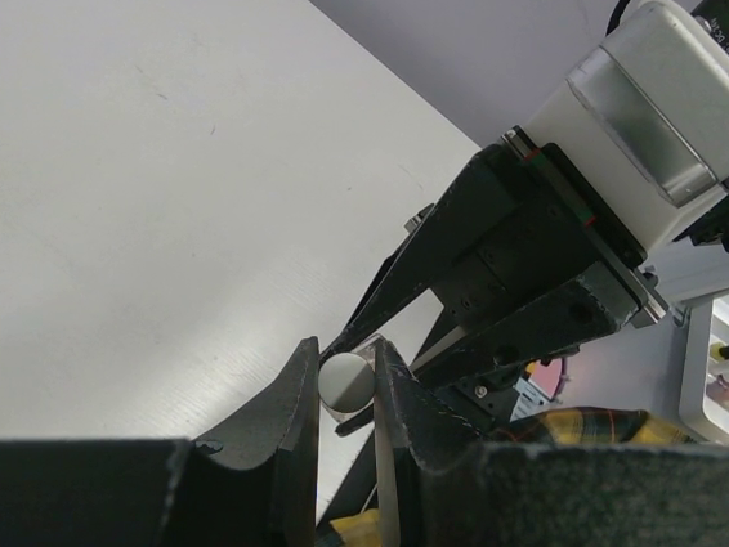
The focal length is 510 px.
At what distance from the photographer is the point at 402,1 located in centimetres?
72.6

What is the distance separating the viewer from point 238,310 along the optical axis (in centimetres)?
51.4

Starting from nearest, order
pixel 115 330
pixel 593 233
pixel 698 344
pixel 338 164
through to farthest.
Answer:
pixel 593 233, pixel 115 330, pixel 338 164, pixel 698 344

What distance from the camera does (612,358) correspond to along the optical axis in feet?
2.274

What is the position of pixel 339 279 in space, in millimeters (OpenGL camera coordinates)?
(-29, -8, -575)

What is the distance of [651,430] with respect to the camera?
1.821 ft

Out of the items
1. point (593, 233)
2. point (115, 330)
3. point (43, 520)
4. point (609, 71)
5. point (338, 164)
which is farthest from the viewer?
point (338, 164)

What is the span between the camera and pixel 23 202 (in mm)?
469

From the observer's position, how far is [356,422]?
0.684 feet

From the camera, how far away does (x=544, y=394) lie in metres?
0.623

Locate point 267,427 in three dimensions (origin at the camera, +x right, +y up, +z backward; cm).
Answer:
(-1.6, -2.6, -8.2)

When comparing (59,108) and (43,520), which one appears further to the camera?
(59,108)

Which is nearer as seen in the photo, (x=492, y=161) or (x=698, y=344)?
(x=492, y=161)

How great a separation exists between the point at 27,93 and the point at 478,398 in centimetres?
58.0

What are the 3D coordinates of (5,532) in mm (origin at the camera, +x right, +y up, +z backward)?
(-22, -16, -30)

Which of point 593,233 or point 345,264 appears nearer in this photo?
point 593,233

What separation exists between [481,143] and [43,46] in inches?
23.71

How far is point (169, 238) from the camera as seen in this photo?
51.5 cm

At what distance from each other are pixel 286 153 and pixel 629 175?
50.6cm

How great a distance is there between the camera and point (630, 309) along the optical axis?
0.516 ft

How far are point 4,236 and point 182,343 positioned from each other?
186 mm

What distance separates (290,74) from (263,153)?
13.8 cm

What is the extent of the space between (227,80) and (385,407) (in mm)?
609
